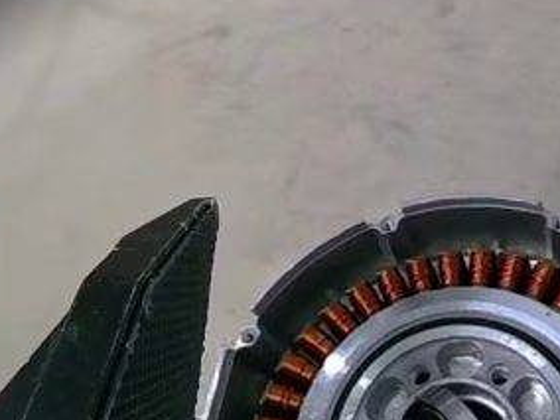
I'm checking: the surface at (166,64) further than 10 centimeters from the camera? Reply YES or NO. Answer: YES.
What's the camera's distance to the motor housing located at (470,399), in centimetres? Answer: Somewhere near 13.3 centimeters.
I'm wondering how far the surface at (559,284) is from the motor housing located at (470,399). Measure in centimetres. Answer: About 2.6 centimeters.
